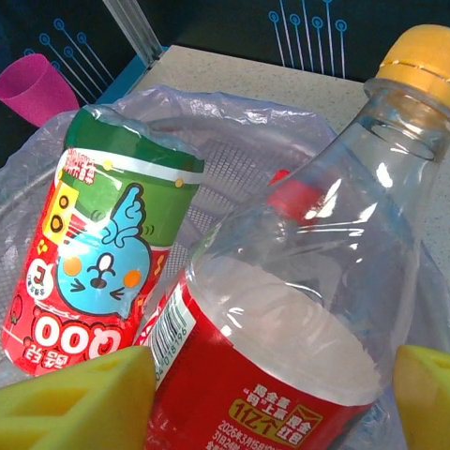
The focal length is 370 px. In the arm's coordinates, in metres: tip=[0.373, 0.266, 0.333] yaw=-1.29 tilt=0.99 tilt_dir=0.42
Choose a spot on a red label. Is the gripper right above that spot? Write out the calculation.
Red label: at (222, 405)
Spot straight below the gripper: (279, 368)
Error right in the image ≈ -0.014 m
Error up in the image ≈ -0.009 m
Image right, in the arm's axes = (cos(yaw), sin(yaw)) = (cos(-1.29), sin(-1.29)) = (0.277, -0.961)
Image up, in the arm's axes = (-sin(yaw), cos(yaw)) = (0.961, 0.277)
Move = error right × image right + error up × image up = -0.014 × (0.277, -0.961) + (-0.009) × (0.961, 0.277) = (-0.013, 0.011) m
Target = tip + move = (0.373, 0.266) + (-0.013, 0.011) = (0.360, 0.277) m
Length of the move = √((-0.013)² + 0.011²) = 0.017 m
Lined up (within 0.02 m)? 0.017 < 0.02, so yes
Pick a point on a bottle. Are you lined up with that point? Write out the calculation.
Bottle: at (127, 180)
Spot straight below the gripper: (279, 368)
Error right in the image ≈ -0.062 m
Error up in the image ≈ 0.076 m
Image right, in the arm's axes = (cos(yaw), sin(yaw)) = (cos(-1.29), sin(-1.29)) = (0.277, -0.961)
Image up, in the arm's axes = (-sin(yaw), cos(yaw)) = (0.961, 0.277)
Move = error right × image right + error up × image up = -0.062 × (0.277, -0.961) + 0.076 × (0.961, 0.277) = (0.056, 0.081) m
Target = tip + move = (0.373, 0.266) + (0.056, 0.081) = (0.429, 0.347) m
Length of the move = √(0.056² + 0.081²) = 0.098 m
Lined up (within 0.02 m)? 0.098 ≥ 0.02, so no
